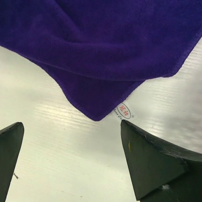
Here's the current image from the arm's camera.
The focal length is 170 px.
forward gap from the jaw tips along the gripper's pointing direction to the small white label near x=123, y=111 ... 4.6 centimetres.
the small white label near x=123, y=111 L-R distance from jaws ... Right by 6.3 centimetres.
